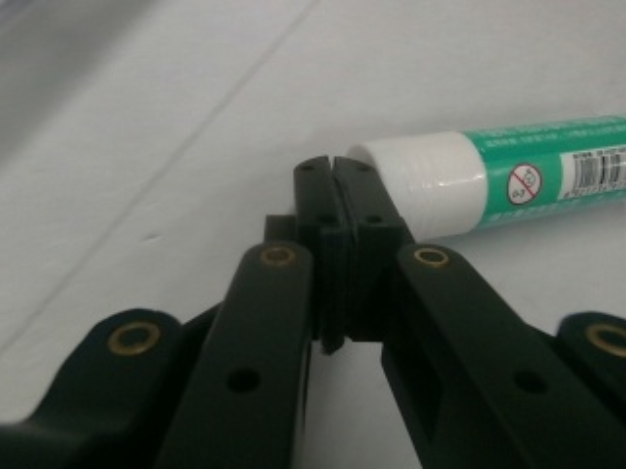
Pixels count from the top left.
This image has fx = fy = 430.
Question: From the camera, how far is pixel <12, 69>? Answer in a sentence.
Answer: The distance between the lens and pixel <12, 69> is 3.9 inches.

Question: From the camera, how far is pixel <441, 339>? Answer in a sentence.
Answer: The distance between the lens and pixel <441, 339> is 2.3 inches.

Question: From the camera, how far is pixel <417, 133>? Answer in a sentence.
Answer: The distance between the lens and pixel <417, 133> is 4.9 inches.

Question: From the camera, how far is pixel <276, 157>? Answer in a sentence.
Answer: The distance between the lens and pixel <276, 157> is 4.4 inches.

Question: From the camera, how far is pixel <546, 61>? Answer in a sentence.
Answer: The distance between the lens and pixel <546, 61> is 5.6 inches.

